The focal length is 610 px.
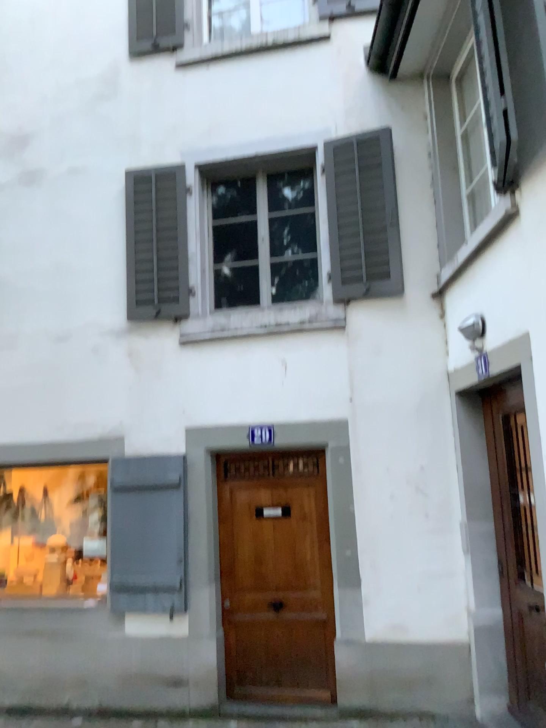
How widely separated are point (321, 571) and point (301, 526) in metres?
0.38

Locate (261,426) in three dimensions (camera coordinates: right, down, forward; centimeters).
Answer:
(-8, 56, 486)

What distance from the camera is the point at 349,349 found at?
15.8ft

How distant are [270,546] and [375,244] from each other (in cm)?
256

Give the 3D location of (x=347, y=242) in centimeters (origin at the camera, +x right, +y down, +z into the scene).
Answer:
(60, -92, 490)

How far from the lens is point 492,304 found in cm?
365

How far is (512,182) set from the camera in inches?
125

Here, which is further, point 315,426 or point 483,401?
point 315,426

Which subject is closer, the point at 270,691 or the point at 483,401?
the point at 483,401

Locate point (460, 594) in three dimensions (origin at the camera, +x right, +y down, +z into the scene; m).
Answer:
(1.35, 1.71, 4.36)

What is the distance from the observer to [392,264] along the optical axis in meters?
4.80

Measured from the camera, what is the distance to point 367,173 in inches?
194

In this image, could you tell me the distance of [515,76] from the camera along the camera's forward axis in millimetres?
3113

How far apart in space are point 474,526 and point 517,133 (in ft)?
8.87

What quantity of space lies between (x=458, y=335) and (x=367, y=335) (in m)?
0.75

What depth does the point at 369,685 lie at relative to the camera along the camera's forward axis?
4.39 m

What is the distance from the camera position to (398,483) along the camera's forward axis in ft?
15.1

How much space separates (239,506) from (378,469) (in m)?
1.19

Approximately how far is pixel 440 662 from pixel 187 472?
2338 mm

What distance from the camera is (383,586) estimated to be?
4496 millimetres
